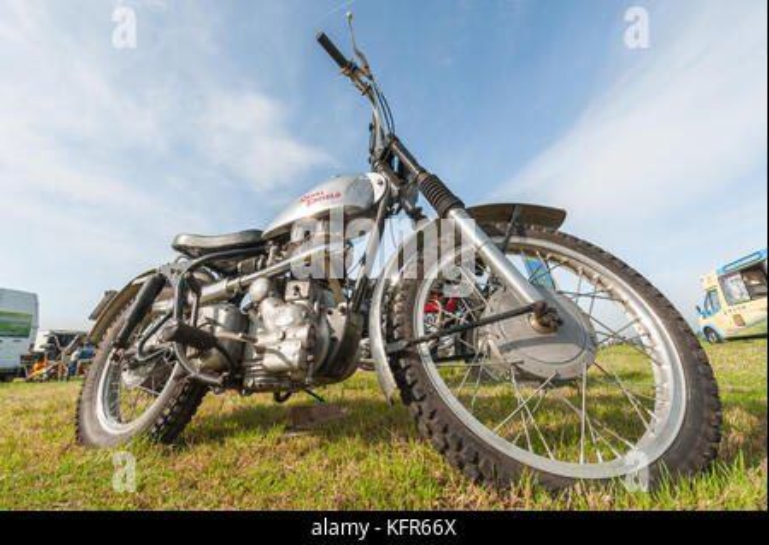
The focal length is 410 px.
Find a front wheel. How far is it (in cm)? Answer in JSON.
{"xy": [556, 376], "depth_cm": 74.6}
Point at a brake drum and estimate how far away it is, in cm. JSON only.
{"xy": [542, 345], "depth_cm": 75.6}
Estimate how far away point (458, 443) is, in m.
0.65
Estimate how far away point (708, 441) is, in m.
0.64
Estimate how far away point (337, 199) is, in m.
0.93
